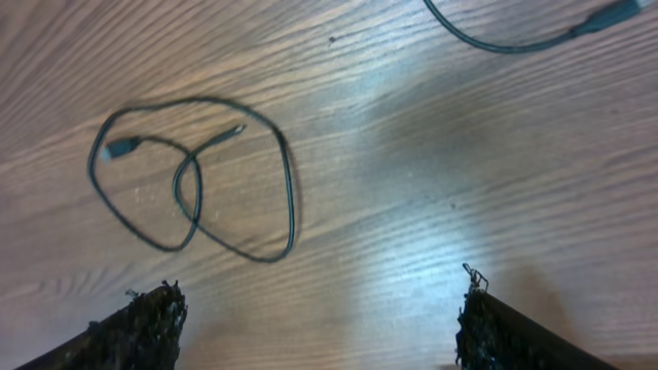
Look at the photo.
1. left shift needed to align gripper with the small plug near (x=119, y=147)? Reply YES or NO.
YES
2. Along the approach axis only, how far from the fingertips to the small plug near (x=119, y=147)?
0.243 metres
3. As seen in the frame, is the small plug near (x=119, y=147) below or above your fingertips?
above
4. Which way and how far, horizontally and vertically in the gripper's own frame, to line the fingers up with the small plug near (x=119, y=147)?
0.208 metres left, 0.033 metres down
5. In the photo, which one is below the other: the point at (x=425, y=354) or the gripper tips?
the point at (x=425, y=354)
